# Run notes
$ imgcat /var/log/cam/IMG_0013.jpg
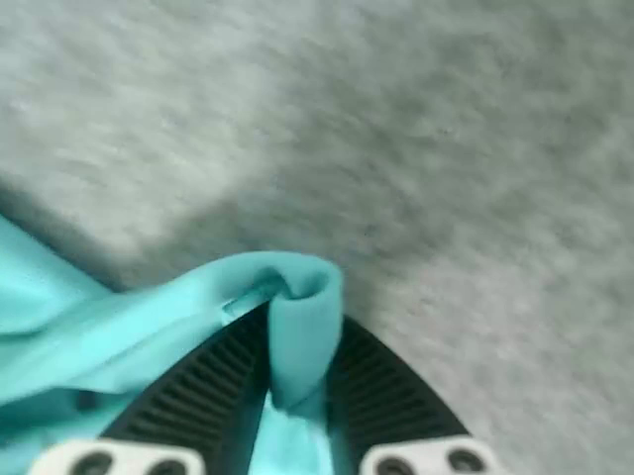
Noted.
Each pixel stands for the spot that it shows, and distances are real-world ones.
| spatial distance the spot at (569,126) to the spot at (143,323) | 12.2 centimeters |
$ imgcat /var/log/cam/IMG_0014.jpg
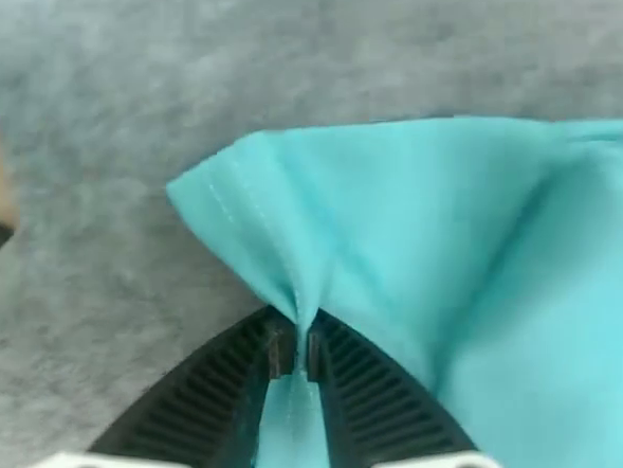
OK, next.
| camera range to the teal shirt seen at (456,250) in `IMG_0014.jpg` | 12.3 centimeters |
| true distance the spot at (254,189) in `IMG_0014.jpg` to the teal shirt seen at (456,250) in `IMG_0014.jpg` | 5.4 centimeters |
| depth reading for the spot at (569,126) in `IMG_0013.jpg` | 11.2 centimeters |
